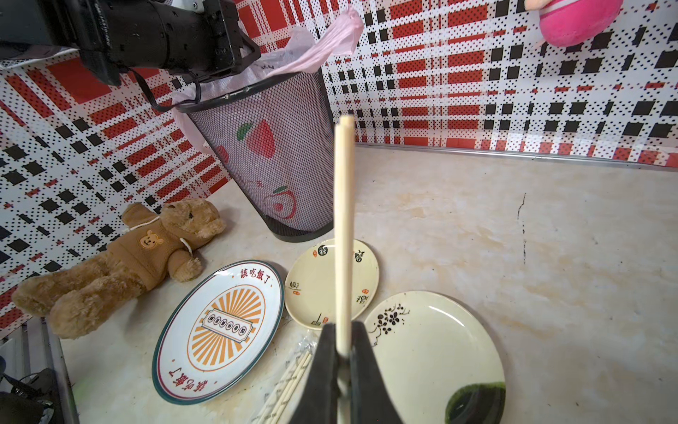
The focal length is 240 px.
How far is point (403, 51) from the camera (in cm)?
54.0
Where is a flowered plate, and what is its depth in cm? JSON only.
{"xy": [432, 353], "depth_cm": 27.8}
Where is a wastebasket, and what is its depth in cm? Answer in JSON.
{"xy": [271, 147], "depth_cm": 34.4}
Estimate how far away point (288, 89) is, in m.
0.313
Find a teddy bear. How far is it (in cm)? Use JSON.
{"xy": [120, 261], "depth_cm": 44.2}
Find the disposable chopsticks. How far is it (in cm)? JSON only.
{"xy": [344, 235], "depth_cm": 7.9}
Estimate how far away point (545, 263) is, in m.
0.326
